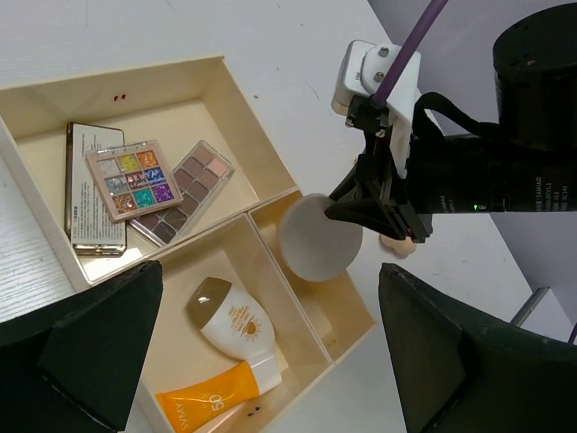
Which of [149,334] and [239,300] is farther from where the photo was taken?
[239,300]

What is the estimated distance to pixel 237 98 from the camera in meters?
0.431

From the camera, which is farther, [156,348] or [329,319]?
[329,319]

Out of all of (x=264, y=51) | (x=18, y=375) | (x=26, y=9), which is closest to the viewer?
(x=18, y=375)

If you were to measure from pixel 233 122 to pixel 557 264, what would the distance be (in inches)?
26.37

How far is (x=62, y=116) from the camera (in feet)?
1.180

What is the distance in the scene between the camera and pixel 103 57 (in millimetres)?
430

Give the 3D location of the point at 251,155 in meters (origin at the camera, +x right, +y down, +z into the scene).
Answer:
(-0.042, -0.069, 0.449)

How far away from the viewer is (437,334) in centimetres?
9.0

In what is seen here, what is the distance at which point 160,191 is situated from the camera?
0.386 m

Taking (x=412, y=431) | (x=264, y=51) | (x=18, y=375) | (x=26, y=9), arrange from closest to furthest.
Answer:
(x=18, y=375)
(x=412, y=431)
(x=26, y=9)
(x=264, y=51)

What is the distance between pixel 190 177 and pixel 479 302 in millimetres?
499

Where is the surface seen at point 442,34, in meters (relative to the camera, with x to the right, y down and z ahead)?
(0.293, -0.347, 0.754)

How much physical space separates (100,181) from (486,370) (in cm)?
36.3

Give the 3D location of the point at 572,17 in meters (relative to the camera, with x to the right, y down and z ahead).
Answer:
(0.141, -0.099, 0.198)

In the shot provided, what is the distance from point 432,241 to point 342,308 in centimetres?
26.1

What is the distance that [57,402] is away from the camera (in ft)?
0.266

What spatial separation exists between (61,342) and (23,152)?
0.339m

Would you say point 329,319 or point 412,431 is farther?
point 329,319

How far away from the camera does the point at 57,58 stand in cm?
40.1

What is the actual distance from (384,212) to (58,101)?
29.3cm

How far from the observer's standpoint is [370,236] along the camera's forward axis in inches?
21.70

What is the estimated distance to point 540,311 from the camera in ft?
2.329
